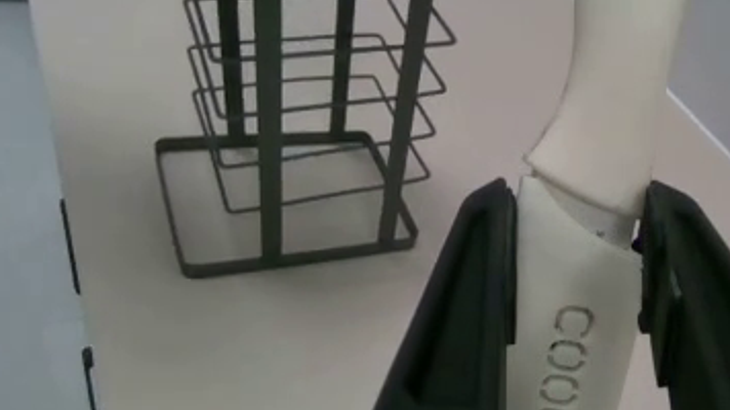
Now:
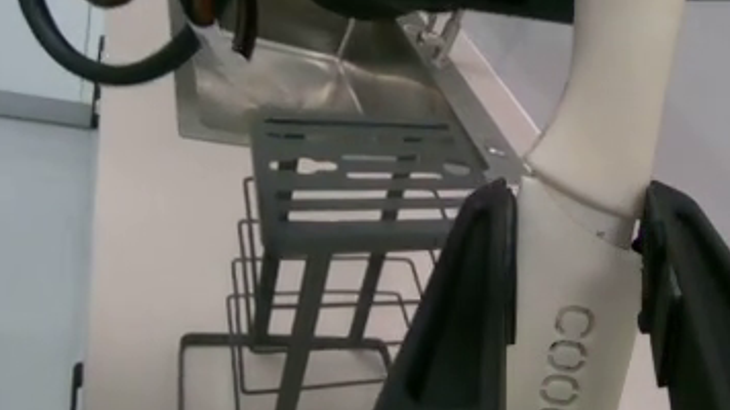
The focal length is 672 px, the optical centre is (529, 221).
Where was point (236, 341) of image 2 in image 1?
[213, 143]
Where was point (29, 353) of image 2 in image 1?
[27, 230]
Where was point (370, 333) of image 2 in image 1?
[351, 127]
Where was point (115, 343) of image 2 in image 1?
[88, 153]
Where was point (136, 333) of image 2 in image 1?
[108, 142]
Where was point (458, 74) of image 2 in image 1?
out of view
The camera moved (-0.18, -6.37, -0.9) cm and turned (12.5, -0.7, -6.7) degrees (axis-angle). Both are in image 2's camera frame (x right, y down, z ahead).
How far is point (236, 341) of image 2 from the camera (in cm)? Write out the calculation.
Match in image 1: (213, 143)
Lens distortion: small
Corrected for the turn = (213, 143) rotated by (-12.5, 0.7, 6.7) degrees = (228, 254)
Disparity in y = 254 − 341 = -87 px
Pixels from centre = 254 − 221 = 33 px
Depth = (focal length × move down − pixels from centre × move ahead) ÷ disparity = (672 × (-6.37) − 33 × (-0.9)) ÷ (-87) = (-4280.64 − (-29.7)) ÷ (-87) = -4250.94 ÷ (-87) = 48.9 cm
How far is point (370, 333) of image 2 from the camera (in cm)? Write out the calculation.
Match in image 1: (351, 127)
Lens distortion: small
Corrected for the turn = (351, 127) rotated by (-12.5, 0.7, 6.7) degrees = (365, 255)
Disparity in y = 255 − 333 = -78 px
Pixels from centre = 255 − 221 = 34 px
Depth = (focal length × move down − pixels from centre × move ahead) ÷ disparity = (672 × (-6.37) − 34 × (-0.9)) ÷ (-78) = (-4280.64 − (-30.6)) ÷ (-78) = -4250.04 ÷ (-78) = 54.5 cm
